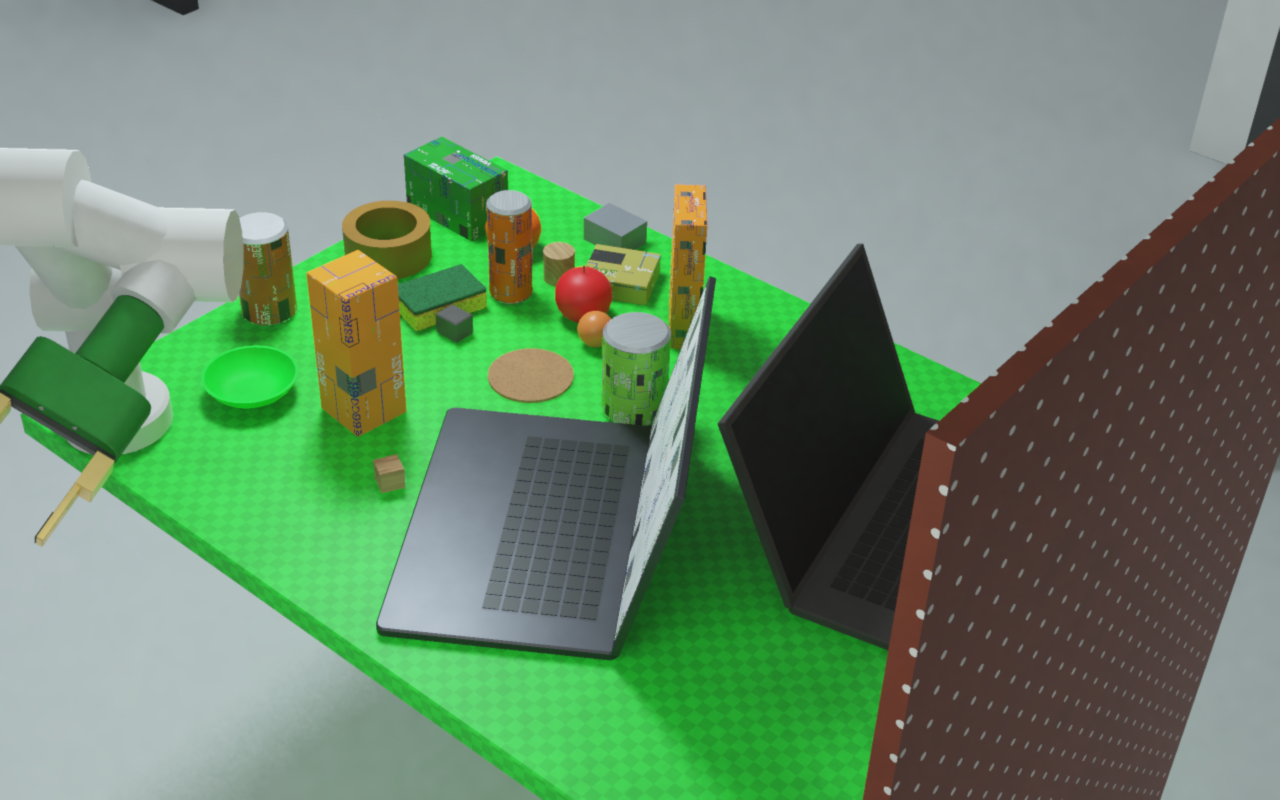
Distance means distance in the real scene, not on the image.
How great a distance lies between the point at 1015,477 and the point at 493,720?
2.097 feet

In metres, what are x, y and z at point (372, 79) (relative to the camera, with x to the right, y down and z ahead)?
(-0.627, -0.751, 3.963)

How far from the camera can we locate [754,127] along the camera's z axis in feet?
12.59

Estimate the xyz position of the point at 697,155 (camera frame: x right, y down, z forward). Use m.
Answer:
(0.127, -0.539, 3.730)

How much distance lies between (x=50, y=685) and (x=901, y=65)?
2.53 metres

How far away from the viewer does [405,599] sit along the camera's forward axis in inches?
64.56

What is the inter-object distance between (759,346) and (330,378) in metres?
0.51

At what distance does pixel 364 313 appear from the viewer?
1765 millimetres

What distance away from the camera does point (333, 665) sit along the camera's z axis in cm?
251.5

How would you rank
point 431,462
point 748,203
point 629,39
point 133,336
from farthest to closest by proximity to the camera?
1. point 629,39
2. point 748,203
3. point 431,462
4. point 133,336

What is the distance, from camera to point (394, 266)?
6.820ft

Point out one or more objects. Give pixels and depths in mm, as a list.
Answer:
- ball [592, 328]: 1963 mm
- can [267, 271]: 1955 mm

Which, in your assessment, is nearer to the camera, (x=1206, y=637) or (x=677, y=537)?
(x=677, y=537)

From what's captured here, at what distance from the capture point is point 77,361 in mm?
1519

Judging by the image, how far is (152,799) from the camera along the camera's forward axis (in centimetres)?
231.3

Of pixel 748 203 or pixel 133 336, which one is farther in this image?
pixel 748 203

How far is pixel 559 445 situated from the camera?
183.0 centimetres

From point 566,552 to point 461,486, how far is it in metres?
0.15
